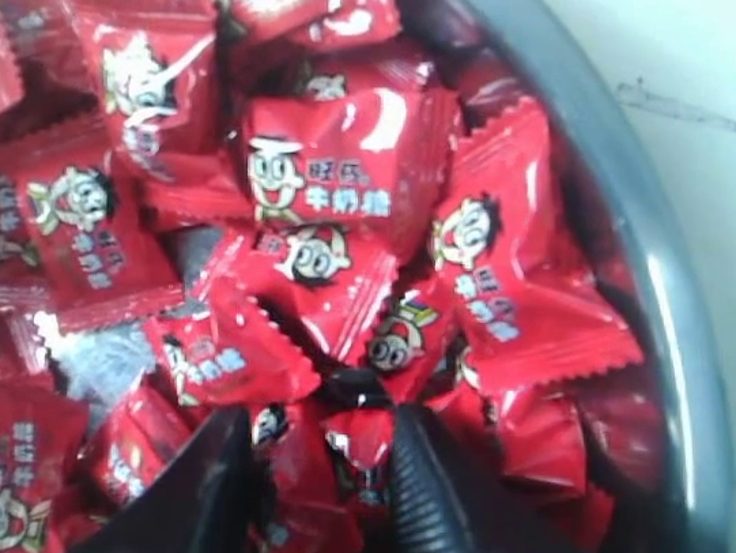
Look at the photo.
**Question:** How far is the red candy at 539,323 from where the fingertips are in millimeters? Answer in JSON.
**Answer:** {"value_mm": 44}

